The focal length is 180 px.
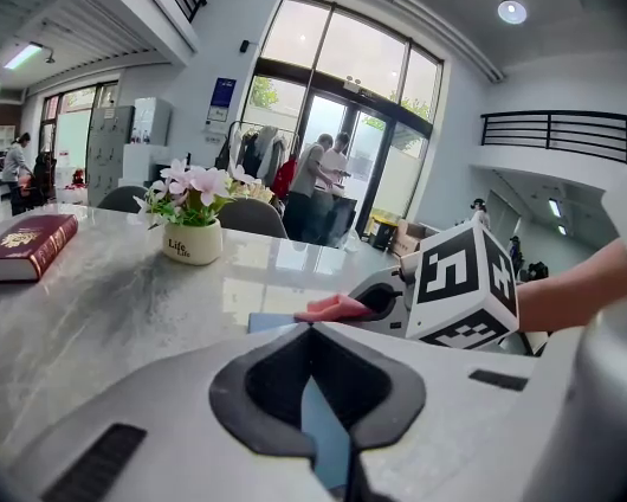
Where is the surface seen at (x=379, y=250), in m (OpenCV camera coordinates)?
(1.216, -0.001, 3.222)

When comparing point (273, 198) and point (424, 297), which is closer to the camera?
point (424, 297)

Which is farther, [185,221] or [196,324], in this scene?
[185,221]

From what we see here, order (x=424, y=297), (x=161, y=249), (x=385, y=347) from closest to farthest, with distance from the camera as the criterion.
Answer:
(x=385, y=347) → (x=424, y=297) → (x=161, y=249)

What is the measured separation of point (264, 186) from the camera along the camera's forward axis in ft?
7.856

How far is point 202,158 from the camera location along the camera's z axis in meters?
2.241

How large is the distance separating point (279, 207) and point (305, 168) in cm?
85.6

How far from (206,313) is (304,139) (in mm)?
3180

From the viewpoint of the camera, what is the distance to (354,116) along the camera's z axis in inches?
105.59

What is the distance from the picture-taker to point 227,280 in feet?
1.010

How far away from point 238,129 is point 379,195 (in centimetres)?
274.3

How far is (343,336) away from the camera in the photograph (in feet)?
0.296

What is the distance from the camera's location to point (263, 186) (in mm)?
2386

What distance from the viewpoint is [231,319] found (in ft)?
0.766

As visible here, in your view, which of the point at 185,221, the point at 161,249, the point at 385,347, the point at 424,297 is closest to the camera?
the point at 385,347

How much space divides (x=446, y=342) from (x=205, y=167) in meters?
3.120

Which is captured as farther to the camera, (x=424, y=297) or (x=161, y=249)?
(x=161, y=249)

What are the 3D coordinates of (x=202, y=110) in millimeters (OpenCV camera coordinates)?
(-1663, -2090, 1944)

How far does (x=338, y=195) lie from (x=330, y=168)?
72.5 centimetres

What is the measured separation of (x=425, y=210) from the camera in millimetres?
3119

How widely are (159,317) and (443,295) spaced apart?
30.9 centimetres

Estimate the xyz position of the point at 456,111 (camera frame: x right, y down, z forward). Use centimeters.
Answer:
(297.3, -276.4, 247.0)

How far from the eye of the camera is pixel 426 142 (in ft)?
9.746
